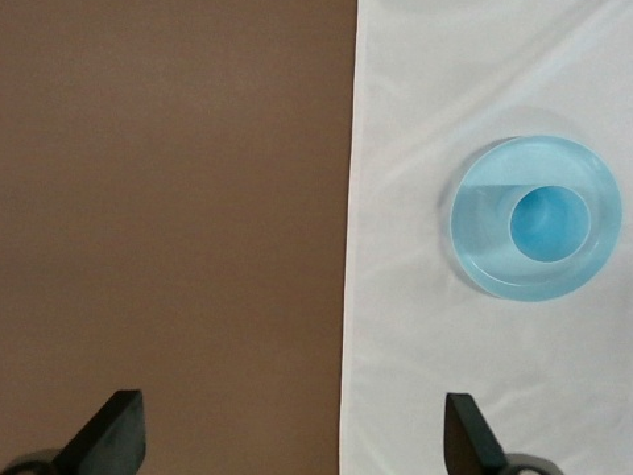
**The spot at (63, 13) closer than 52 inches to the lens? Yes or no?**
yes

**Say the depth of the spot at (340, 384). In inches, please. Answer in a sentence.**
The range from the camera to the spot at (340, 384) is 24.4 inches.

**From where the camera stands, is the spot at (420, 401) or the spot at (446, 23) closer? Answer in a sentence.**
Depth-wise, of the spot at (420, 401) and the spot at (446, 23), the nearer is the spot at (446, 23).

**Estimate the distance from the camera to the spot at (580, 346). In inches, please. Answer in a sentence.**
The image puts the spot at (580, 346) at a depth of 23.1 inches.

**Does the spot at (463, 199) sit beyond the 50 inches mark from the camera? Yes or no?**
no

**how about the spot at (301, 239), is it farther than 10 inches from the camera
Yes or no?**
yes

